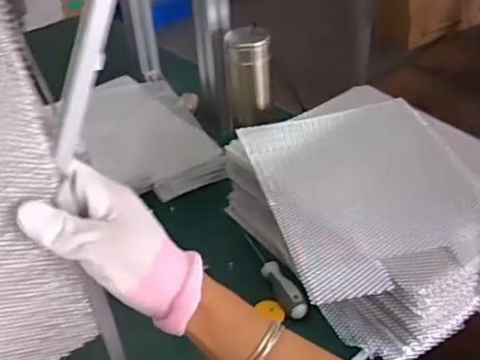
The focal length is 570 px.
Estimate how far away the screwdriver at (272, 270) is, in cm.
70.0
